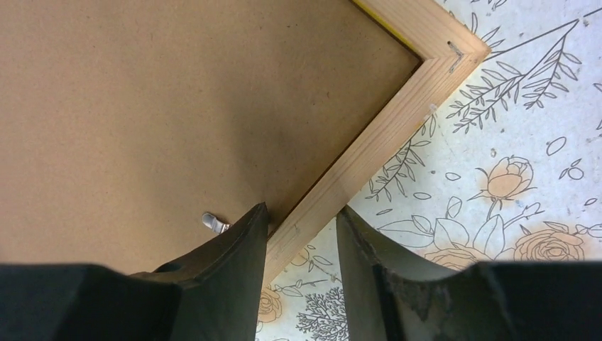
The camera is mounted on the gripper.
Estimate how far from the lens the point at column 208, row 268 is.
7.4 centimeters
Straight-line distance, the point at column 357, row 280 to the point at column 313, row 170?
6.5 centimeters
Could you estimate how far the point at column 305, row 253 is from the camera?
16.4 centimeters
